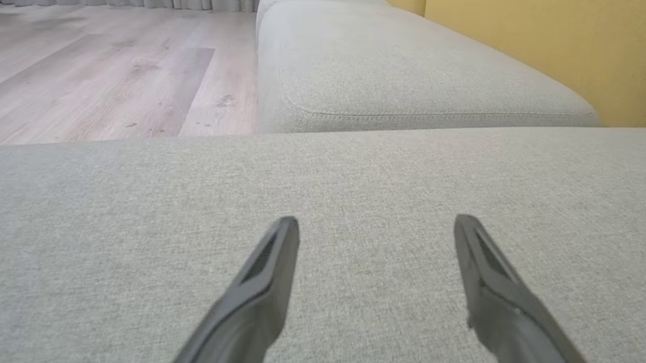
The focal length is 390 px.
farther object (pixel (x=274, y=205) | pixel (x=374, y=7)): pixel (x=374, y=7)
pixel (x=634, y=248) depth value: 206 millimetres
farther one between pixel (x=140, y=110) and pixel (x=119, y=172): pixel (x=140, y=110)
pixel (x=438, y=312) z-depth: 170 millimetres
pixel (x=104, y=82) distance to camera: 1621 millimetres
